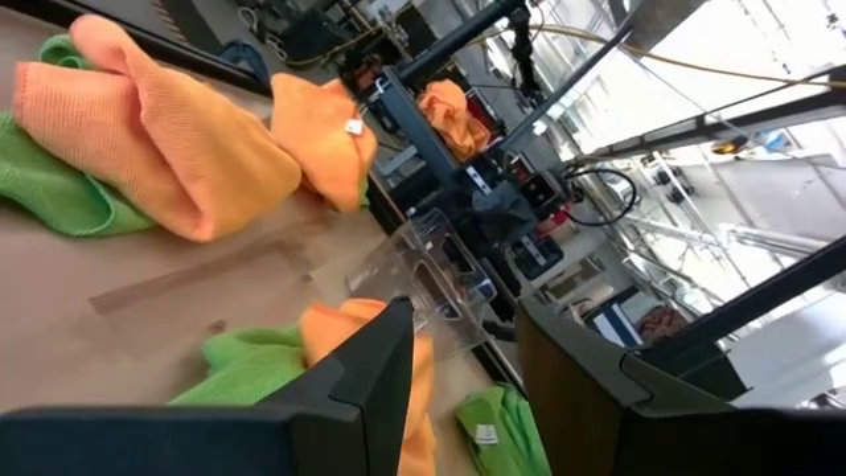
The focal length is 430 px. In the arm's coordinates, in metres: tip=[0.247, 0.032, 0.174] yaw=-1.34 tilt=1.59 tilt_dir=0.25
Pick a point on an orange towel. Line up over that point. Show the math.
Orange towel: at (127, 119)
Where the gripper would land: below the picture
Error right in the picture ≈ -0.153 m
Error up in the picture ≈ 0.183 m
Picture right, in the arm's axes = (cos(yaw), sin(yaw)) = (cos(-1.34), sin(-1.34)) = (0.229, -0.973)
Picture up, in the arm's axes = (-sin(yaw), cos(yaw)) = (0.973, 0.229)
Move = error right · picture right + error up · picture up = -0.153 · (0.229, -0.973) + 0.183 · (0.973, 0.229) = (0.143, 0.191) m
New position = tip + move = (0.247, 0.032) + (0.143, 0.191) = (0.390, 0.223) m
Distance to move = √(0.143² + 0.191²) = 0.239 m
Already lined up (within 0.02 m)? 0.239 ≥ 0.02, so no
